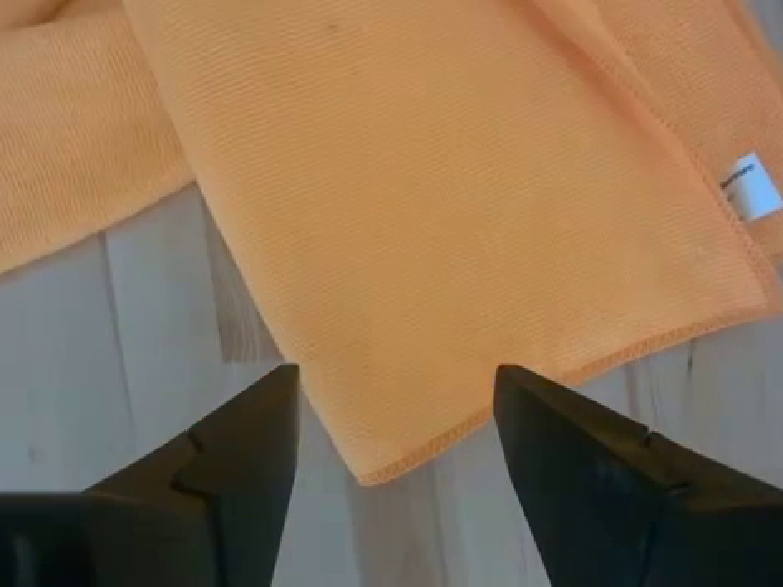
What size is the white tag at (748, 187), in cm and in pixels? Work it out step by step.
True size ≈ 2.1 cm
Endpoints: (735, 165), (765, 215)
Size in pixels = √((765 - 735)² + (215 - 165)²) = 58 px
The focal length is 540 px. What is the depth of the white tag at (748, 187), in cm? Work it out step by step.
Depth = focal length · true size / size in pixels = 540 · 2.1 / 58 = 19.6 cm
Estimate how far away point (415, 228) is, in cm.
19.7
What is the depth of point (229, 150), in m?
0.195
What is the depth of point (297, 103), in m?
0.197
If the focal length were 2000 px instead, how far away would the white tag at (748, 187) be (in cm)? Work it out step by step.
Depth = focal length · true size / size in pixels = 2000 · 2.1 / 58 = 72.4 cm
